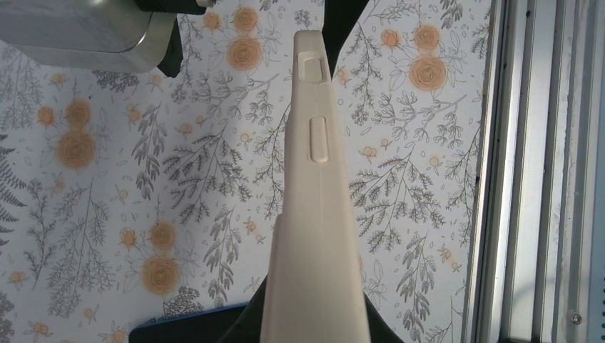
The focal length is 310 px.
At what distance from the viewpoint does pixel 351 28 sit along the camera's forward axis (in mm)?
133

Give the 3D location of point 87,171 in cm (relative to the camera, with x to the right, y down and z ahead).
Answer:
(-24.3, 0.1, 34.4)

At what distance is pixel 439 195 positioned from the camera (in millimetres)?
320

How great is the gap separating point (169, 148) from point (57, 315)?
21.7cm

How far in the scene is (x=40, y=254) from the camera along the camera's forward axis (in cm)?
33.8

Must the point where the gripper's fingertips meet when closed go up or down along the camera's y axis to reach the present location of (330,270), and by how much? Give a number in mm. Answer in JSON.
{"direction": "up", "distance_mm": 20}

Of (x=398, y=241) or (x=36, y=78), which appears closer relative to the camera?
(x=398, y=241)

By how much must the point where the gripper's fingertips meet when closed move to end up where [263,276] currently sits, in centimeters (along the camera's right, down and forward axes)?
(-4.4, 7.6, 22.7)

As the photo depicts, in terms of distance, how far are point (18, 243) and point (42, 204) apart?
0.050m

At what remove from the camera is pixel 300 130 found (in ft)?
0.231

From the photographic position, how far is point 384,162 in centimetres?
32.6

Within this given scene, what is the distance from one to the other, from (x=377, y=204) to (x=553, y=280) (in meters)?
0.188

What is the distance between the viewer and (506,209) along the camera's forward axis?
0.313 meters

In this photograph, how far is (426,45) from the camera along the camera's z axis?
1.100 feet

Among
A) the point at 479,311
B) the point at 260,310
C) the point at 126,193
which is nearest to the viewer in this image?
the point at 260,310

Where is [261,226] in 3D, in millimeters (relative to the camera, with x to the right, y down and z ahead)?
(-45, 59, 327)

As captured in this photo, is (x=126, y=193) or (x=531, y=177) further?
(x=126, y=193)

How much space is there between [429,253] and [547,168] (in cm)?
14.9

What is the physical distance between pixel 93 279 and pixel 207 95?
0.237 meters

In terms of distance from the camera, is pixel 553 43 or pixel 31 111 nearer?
pixel 553 43

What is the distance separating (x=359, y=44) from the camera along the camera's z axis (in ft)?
1.114

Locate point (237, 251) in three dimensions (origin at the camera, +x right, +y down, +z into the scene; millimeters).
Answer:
(-70, 85, 326)

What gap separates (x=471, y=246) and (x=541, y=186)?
95 millimetres

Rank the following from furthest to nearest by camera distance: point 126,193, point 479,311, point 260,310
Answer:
point 126,193
point 479,311
point 260,310

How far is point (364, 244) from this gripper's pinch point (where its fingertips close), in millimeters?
237

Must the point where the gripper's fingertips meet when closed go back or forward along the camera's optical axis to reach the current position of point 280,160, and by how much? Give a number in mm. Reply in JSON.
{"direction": "forward", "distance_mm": 238}

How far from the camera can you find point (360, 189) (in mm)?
325
